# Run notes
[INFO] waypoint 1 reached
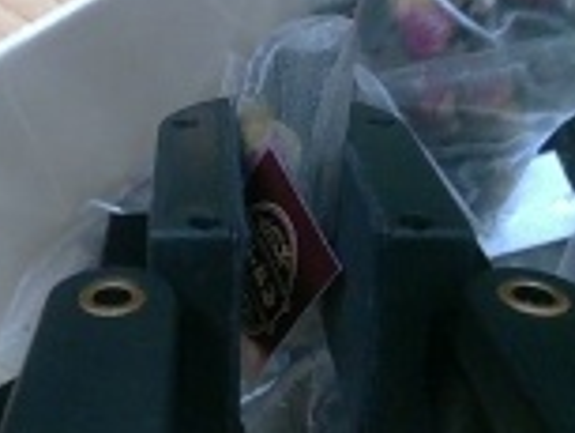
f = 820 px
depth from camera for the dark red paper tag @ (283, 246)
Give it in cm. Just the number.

9.5

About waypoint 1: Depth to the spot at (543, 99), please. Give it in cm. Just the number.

13.4

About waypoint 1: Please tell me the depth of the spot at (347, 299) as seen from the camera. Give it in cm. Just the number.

9.0

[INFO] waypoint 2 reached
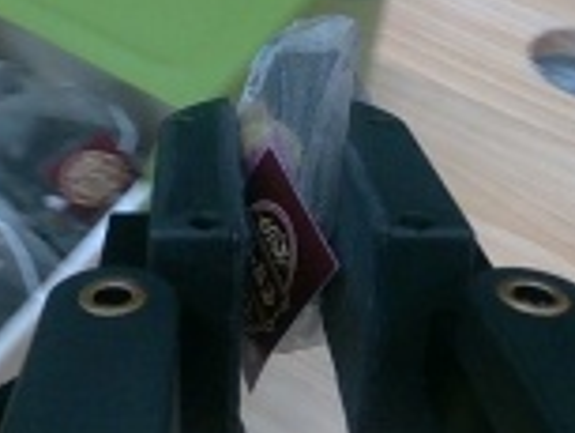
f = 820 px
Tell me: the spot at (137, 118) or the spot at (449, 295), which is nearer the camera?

spot at (449, 295)

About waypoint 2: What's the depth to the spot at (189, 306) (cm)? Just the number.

7.9

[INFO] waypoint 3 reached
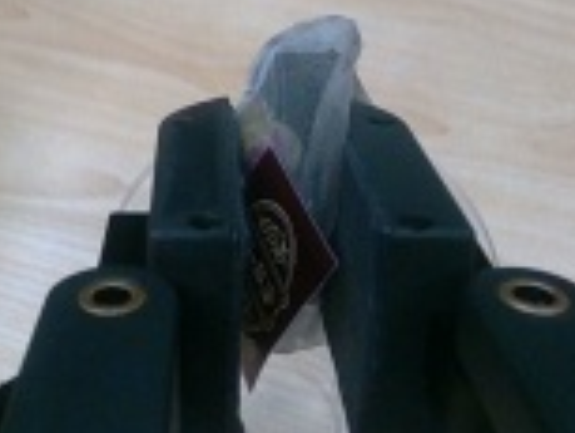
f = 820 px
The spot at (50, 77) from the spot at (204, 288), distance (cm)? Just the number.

23.2

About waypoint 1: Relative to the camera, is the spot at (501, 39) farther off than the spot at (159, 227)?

yes

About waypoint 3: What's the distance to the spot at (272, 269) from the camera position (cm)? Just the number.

9.6

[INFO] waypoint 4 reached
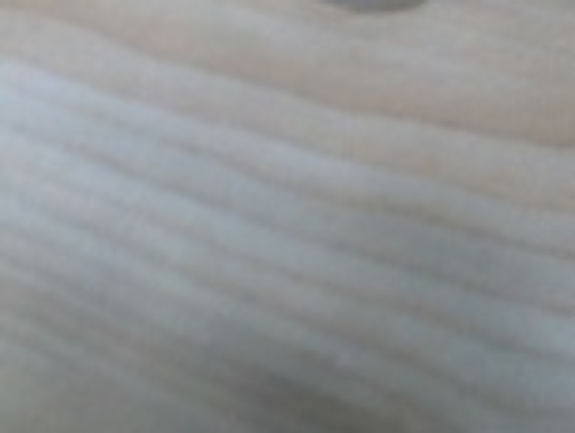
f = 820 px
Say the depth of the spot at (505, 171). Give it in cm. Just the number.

16.2

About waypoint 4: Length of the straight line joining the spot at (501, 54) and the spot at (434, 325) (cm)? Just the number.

6.3

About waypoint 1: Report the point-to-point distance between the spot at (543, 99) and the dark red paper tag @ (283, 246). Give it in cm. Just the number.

6.0

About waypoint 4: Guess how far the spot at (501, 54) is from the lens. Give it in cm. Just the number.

17.5

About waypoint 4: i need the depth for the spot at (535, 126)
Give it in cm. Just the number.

16.7

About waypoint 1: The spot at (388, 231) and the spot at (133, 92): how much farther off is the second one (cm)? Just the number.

6.9

